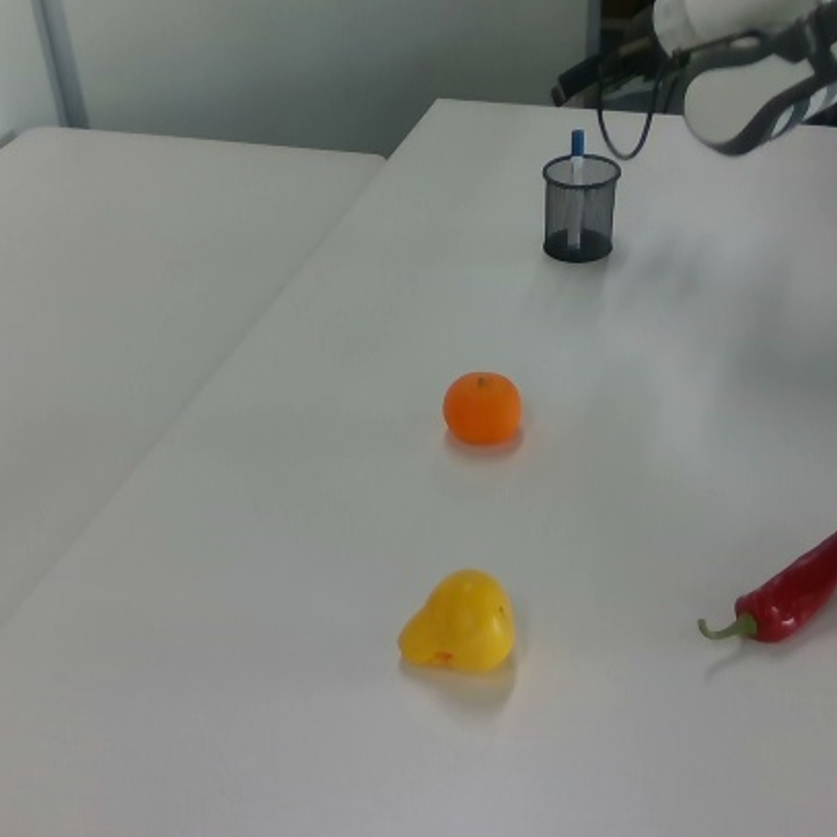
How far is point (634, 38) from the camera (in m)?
1.288
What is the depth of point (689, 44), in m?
1.230
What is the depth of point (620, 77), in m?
1.340
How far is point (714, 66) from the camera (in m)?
1.123
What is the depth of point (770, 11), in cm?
115.1
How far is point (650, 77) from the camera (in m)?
1.308
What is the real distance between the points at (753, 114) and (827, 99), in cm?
10.8
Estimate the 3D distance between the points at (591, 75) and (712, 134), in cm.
21.3
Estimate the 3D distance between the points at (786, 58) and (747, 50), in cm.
4.1
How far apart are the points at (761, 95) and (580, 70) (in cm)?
26.8
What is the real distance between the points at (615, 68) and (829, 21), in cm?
31.5
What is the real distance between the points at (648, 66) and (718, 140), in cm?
18.7
